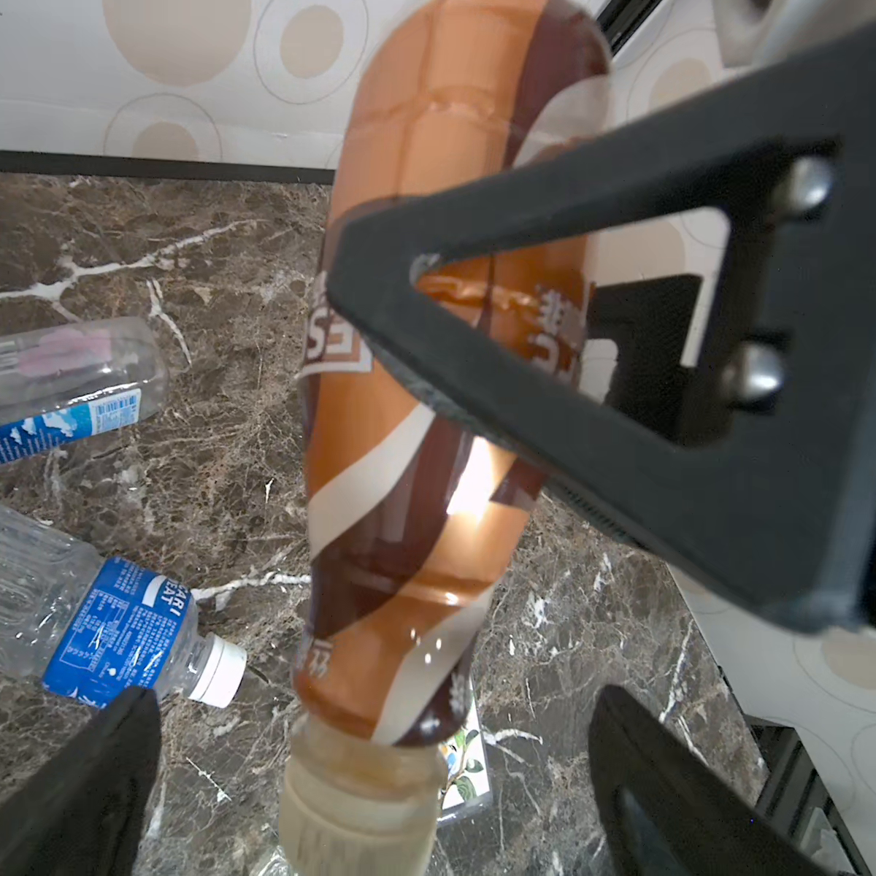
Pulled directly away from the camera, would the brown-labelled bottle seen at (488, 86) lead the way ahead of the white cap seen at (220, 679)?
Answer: no
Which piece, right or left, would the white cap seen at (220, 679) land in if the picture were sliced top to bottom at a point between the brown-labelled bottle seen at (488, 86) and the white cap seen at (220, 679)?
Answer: left
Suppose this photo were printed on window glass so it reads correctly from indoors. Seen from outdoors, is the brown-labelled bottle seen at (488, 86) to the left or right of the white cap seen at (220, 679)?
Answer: left
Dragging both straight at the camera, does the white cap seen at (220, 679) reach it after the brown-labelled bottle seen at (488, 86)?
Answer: yes
